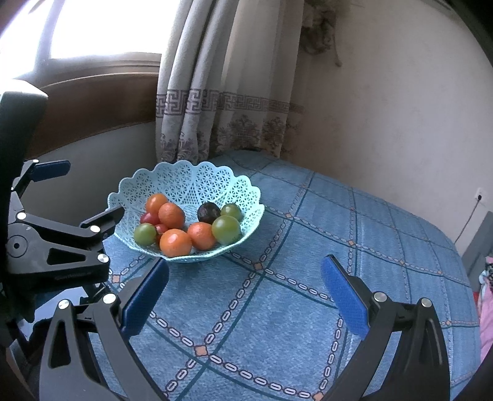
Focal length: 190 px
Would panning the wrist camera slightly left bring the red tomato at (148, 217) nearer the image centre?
Yes
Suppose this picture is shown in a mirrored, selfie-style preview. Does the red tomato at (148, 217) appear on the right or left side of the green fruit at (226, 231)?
Right
